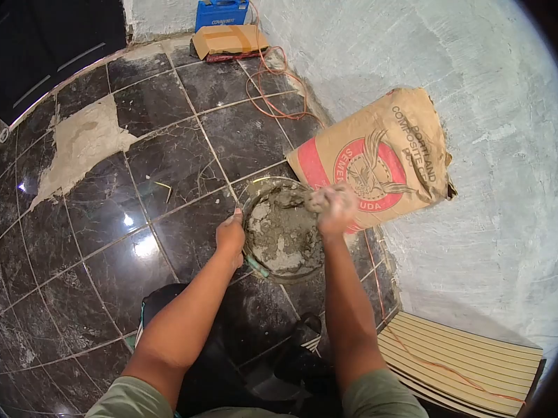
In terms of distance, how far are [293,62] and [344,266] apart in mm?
978

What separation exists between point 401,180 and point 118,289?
93.9 cm

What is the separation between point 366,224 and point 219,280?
1.739 feet

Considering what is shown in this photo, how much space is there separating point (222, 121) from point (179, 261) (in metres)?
0.544

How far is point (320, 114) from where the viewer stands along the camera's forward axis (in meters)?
0.929

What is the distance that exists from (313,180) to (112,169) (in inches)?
28.41

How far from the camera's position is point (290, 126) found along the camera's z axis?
0.873 meters

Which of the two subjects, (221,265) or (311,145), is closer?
(221,265)

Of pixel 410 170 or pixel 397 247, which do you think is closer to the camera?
pixel 410 170

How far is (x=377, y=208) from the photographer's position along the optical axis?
0.615 metres

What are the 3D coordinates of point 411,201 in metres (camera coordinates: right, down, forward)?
(0.401, -0.023, 0.557)

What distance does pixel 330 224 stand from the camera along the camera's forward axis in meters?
0.399

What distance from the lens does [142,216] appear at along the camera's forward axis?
614 mm

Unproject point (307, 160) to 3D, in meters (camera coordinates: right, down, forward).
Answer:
(0.097, -0.165, 0.722)

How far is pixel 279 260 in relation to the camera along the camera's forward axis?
599mm

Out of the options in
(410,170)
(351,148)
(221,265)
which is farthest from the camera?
(351,148)

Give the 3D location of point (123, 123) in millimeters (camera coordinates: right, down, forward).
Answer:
(-591, -338, 620)

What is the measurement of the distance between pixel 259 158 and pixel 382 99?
0.489m

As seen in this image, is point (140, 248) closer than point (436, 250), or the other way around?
point (140, 248)

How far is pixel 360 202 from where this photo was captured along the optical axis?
631 mm

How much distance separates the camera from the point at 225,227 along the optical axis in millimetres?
459

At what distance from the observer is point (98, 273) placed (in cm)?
51.7

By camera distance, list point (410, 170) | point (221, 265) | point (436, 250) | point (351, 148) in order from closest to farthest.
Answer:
1. point (221, 265)
2. point (410, 170)
3. point (351, 148)
4. point (436, 250)
